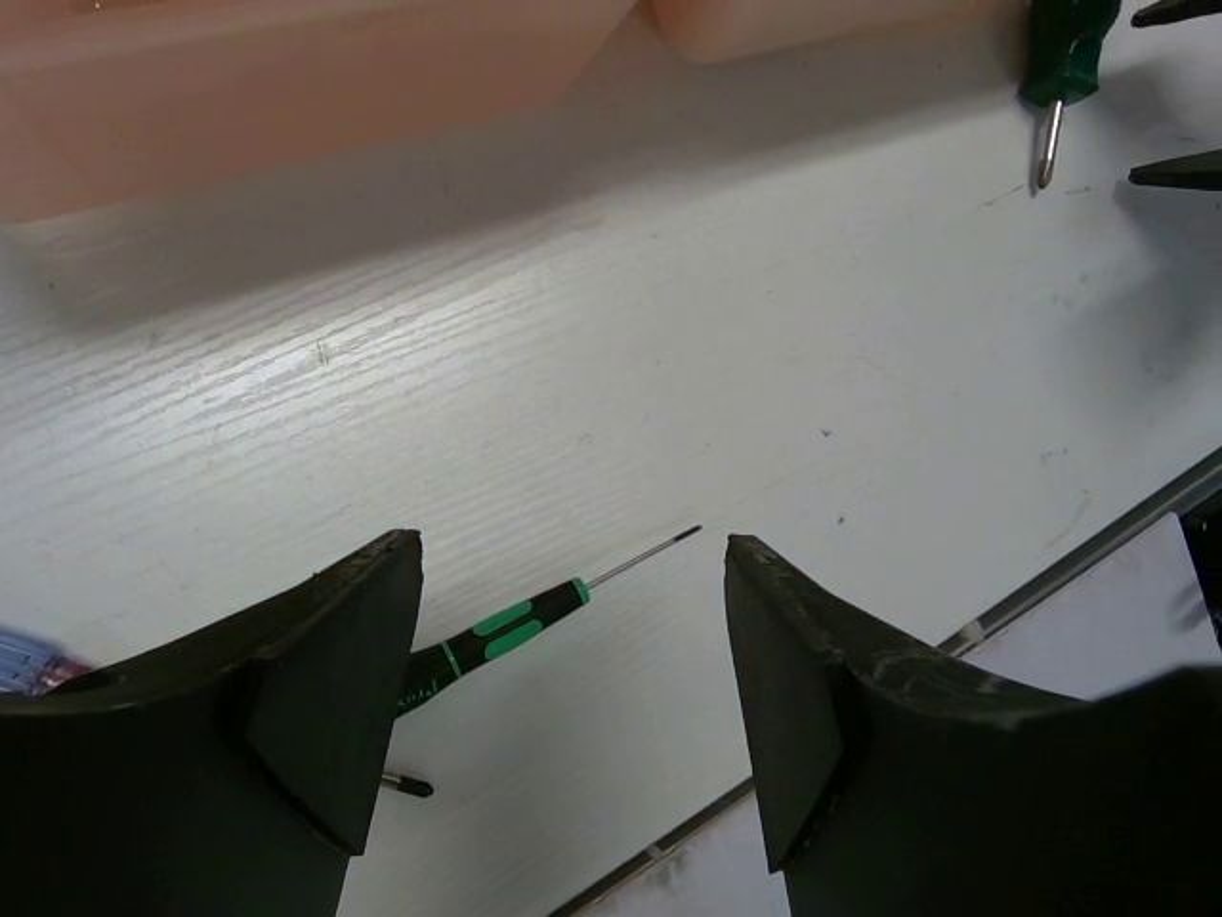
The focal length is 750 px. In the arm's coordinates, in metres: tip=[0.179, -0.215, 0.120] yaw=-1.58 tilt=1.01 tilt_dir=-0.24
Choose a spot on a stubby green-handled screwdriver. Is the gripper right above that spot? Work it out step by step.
Stubby green-handled screwdriver: at (1062, 85)
Going straight down, the gripper lands at: (471, 542)
Offset right in the picture: about 0.245 m
Offset up in the picture: about 0.195 m
Picture right, in the arm's axes = (cos(yaw), sin(yaw)) = (cos(-1.58), sin(-1.58)) = (-0.009, -1.000)
Picture up, in the arm's axes = (-sin(yaw), cos(yaw)) = (1.000, -0.009)
Move = offset right * picture right + offset up * picture up = 0.245 * (-0.009, -1.000) + 0.195 * (1.000, -0.009) = (0.193, -0.247) m
Target = tip + move = (0.179, -0.215) + (0.193, -0.247) = (0.372, -0.462) m
Length of the move = sqrt(0.193^2 + (-0.247)^2) = 0.313 m
Lined up (within 0.02 m)? 0.313 >= 0.02, so no
